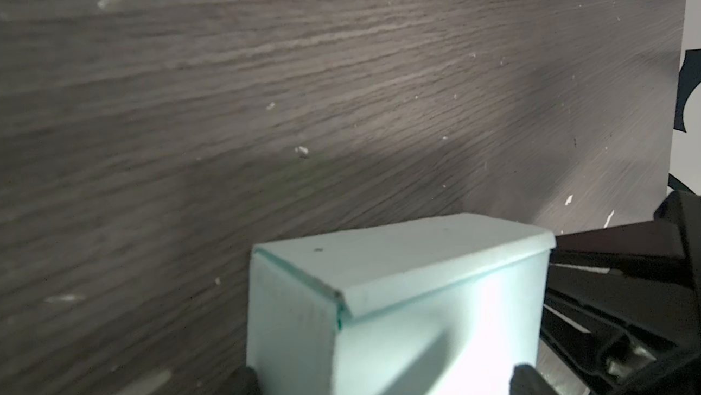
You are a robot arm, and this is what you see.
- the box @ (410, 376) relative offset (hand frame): 0.008 m right, 0.010 m up and 0.004 m back
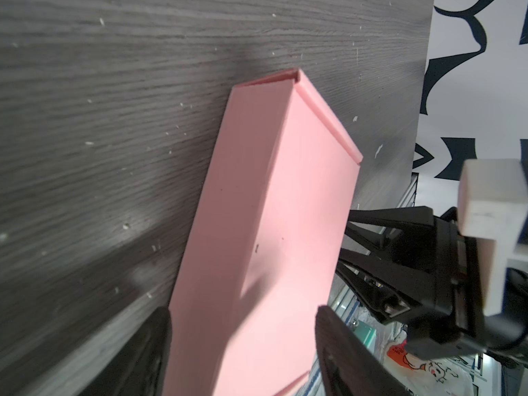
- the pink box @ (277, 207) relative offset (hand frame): 0.016 m right, 0.039 m up and 0.020 m forward
